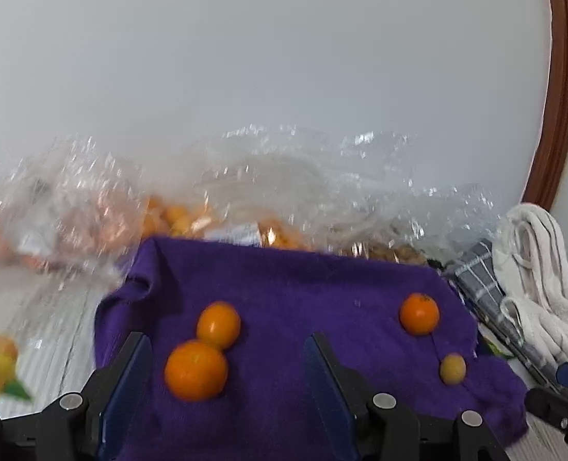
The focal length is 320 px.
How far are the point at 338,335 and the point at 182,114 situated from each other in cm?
29.6

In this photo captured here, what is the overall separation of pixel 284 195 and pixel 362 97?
182mm

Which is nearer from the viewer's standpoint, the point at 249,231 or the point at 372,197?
the point at 249,231

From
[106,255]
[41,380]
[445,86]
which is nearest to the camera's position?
[41,380]

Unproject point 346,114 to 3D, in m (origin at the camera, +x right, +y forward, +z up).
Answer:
(0.087, 0.398, 0.153)

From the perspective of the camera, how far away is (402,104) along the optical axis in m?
0.410

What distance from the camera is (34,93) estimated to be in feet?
0.911

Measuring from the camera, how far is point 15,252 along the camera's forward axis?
21.5cm

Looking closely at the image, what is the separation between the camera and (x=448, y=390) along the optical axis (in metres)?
0.232

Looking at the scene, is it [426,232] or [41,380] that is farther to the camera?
[426,232]

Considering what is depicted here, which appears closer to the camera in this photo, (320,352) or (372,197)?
(320,352)

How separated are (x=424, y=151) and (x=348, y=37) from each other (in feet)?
0.677

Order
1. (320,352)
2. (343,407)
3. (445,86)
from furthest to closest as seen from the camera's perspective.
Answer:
(445,86), (320,352), (343,407)

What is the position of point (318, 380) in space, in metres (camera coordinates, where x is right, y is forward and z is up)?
(0.012, 0.093, -0.047)

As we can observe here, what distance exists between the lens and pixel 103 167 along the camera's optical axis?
271 millimetres

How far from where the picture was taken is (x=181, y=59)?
0.318 metres

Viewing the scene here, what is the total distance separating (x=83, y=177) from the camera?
255mm

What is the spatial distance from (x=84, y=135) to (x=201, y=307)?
26.4cm

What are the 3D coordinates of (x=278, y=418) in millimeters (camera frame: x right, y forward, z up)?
(1, 181, -121)

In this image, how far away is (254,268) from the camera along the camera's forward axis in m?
0.299

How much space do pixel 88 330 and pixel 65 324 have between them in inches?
0.83

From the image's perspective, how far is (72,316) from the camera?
0.207 metres

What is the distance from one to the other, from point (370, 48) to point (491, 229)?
27.8 centimetres
